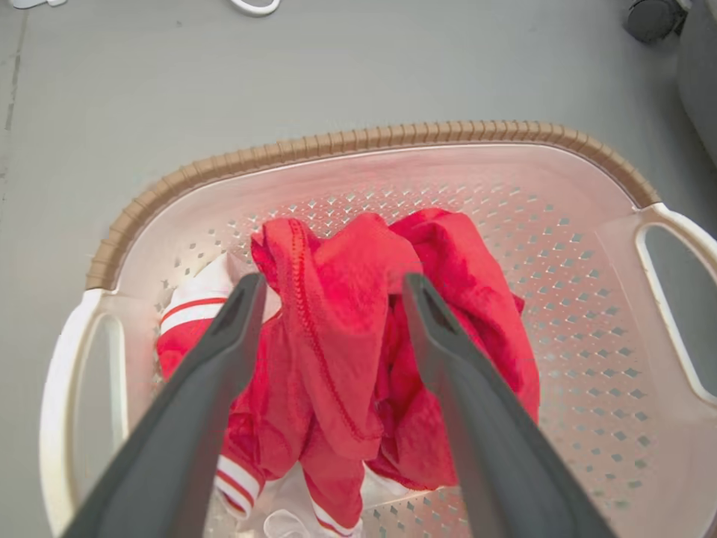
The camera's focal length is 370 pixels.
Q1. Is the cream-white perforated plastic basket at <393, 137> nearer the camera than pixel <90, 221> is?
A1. Yes

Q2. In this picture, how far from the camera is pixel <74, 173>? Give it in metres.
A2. About 0.328 m from the camera.

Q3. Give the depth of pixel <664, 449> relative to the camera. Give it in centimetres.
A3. Looks like 18.8 cm.

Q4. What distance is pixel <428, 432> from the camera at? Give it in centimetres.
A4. Close to 18.3 cm.

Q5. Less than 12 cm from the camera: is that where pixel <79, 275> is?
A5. No

